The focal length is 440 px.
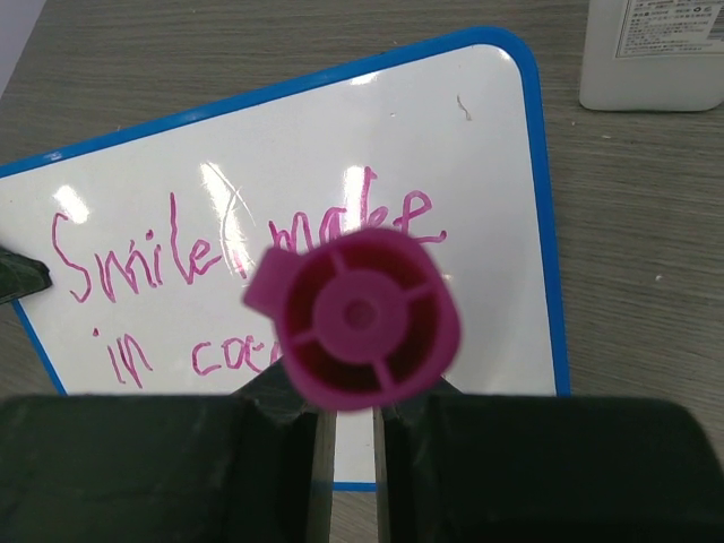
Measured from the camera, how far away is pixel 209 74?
415 millimetres

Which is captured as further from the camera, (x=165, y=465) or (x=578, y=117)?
(x=578, y=117)

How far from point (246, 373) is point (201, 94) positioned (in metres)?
0.295

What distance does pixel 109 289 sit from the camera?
237 millimetres

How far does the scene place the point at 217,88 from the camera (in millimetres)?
405

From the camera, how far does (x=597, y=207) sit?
26.0 centimetres

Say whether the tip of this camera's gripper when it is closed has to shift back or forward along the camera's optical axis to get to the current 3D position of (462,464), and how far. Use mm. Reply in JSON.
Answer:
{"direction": "back", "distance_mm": 116}

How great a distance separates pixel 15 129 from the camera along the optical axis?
0.517 m

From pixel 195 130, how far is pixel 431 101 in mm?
102

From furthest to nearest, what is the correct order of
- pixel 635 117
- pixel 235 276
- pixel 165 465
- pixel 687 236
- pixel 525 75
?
pixel 635 117 → pixel 687 236 → pixel 235 276 → pixel 525 75 → pixel 165 465

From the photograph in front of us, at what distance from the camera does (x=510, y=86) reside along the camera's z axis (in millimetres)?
156

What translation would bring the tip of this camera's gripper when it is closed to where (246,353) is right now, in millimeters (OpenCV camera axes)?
(-58, 25, 81)

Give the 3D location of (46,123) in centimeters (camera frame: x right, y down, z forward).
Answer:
(-35.8, -16.7, 49.6)

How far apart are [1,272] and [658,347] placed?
0.354 metres

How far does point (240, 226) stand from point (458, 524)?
187 millimetres

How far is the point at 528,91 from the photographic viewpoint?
156 mm

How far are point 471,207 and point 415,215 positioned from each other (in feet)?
0.073

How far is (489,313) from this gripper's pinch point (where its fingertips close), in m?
0.068

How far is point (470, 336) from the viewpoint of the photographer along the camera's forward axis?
0.631ft

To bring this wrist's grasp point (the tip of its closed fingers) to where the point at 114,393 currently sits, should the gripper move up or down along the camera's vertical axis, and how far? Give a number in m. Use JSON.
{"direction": "down", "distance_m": 0.056}

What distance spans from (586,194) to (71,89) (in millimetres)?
540

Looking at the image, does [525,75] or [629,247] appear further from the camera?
[629,247]

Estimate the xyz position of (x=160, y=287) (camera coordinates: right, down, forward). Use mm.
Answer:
(-105, 9, 228)

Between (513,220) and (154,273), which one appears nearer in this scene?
(513,220)

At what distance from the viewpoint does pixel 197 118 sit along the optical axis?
18.9 centimetres

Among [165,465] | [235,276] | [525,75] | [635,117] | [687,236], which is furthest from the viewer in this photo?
[635,117]

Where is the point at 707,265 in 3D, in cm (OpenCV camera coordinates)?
(18.3, -0.3, 23.3)
